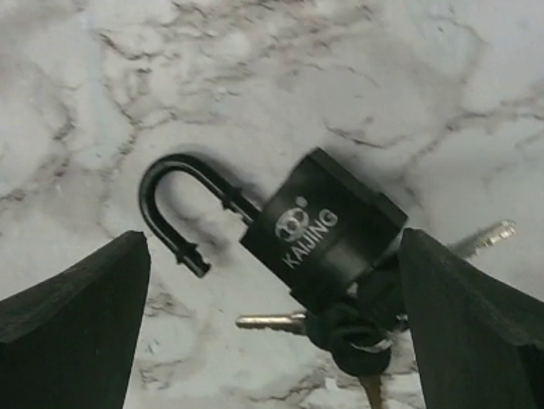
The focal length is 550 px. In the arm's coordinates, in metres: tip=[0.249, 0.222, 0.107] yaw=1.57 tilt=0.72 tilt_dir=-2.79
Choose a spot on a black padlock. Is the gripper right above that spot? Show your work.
Black padlock: at (325, 229)
Where the gripper would land: (329, 189)
Error right in the image ≈ -0.002 m
Error up in the image ≈ -0.016 m
Image right, in the arm's axes = (cos(yaw), sin(yaw)) = (cos(1.57), sin(1.57)) = (0.001, 1.000)
Image up, in the arm's axes = (-sin(yaw), cos(yaw)) = (-1.000, 0.001)
Move = error right × image right + error up × image up = -0.002 × (0.001, 1.000) + (-0.016) × (-1.000, 0.001) = (0.016, -0.002) m
New position = tip + move = (0.249, 0.222) + (0.016, -0.002) = (0.265, 0.220) m
Length of the move = √(0.016² + (-0.002)²) = 0.016 m
Lined up (within 0.02 m)? 0.016 < 0.02, so yes
